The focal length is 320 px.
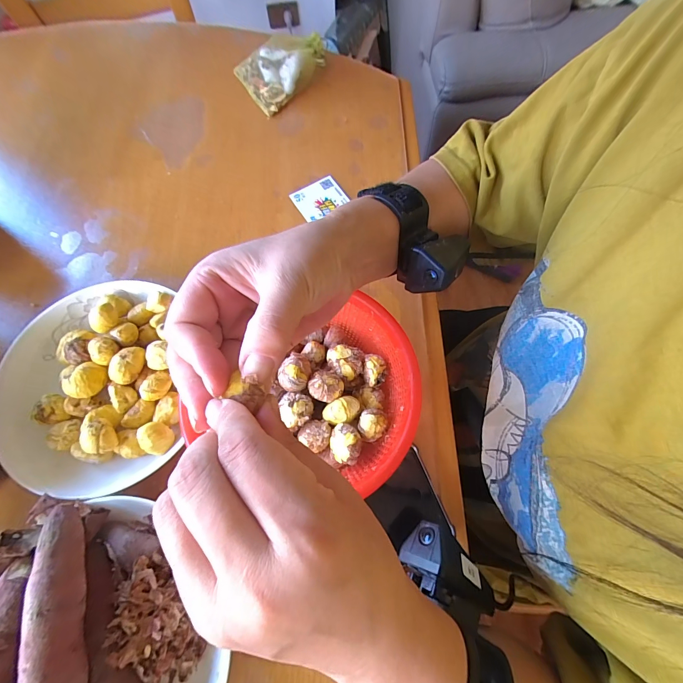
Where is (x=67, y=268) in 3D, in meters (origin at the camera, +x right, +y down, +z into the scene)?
(-0.291, -0.077, 0.347)

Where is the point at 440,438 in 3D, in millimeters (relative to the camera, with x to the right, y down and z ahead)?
(85, 84, 276)

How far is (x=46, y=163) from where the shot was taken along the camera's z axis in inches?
15.58

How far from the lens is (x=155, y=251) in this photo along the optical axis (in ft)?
1.150

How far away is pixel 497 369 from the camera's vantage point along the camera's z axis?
25.0cm

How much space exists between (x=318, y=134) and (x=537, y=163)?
274 millimetres

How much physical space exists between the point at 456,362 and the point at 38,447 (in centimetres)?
40.9

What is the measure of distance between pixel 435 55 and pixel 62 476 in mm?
1124

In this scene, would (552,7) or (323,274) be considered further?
(552,7)

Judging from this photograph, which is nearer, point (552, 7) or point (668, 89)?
point (668, 89)

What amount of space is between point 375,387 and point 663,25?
0.260 m

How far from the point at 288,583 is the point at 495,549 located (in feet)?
0.997

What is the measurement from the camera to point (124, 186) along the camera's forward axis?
383 mm

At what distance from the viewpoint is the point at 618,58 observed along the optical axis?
18.3 cm

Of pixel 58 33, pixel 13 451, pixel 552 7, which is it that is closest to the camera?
pixel 13 451

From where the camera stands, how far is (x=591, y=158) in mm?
204

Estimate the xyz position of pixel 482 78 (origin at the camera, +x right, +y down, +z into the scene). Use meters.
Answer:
(0.344, -0.640, 0.799)

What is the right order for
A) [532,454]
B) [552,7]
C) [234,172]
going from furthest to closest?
[552,7] → [234,172] → [532,454]

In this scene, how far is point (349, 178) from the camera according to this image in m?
0.376

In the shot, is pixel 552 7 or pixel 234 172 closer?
pixel 234 172

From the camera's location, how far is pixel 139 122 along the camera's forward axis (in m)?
0.416

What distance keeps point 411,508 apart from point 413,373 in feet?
0.424

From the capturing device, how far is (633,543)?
15.6cm
